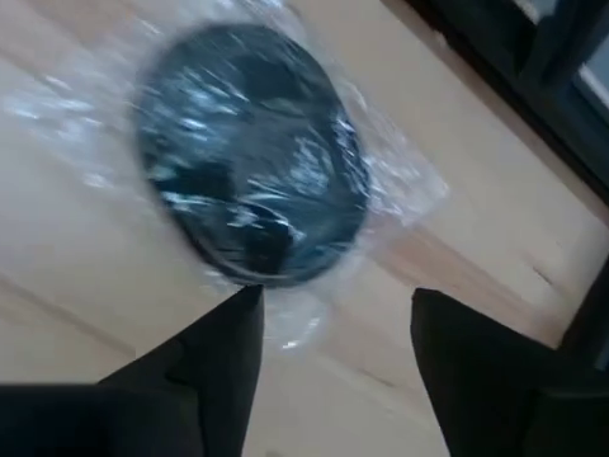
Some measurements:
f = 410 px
What left-right shift would put the TCP in line with the plastic-wrapped black disc? A rough figure will do. Tell me briefly.
1 inch left to line up with the plastic-wrapped black disc.
Looking down the gripper's axis, how far ahead of the tips is the plastic-wrapped black disc? A rough figure will do. Tell me briefly.
2 inches ahead.
